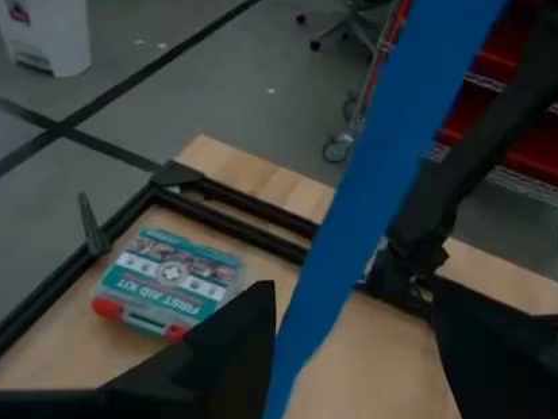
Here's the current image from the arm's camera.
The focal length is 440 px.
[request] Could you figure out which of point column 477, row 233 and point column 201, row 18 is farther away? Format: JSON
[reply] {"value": "point column 201, row 18"}
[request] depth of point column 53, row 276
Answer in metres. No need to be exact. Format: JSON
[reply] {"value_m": 0.5}
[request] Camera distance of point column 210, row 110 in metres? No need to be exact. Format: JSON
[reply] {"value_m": 2.3}
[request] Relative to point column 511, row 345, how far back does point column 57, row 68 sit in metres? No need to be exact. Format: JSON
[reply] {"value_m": 2.2}
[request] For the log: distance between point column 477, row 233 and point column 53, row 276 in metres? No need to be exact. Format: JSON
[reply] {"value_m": 1.8}
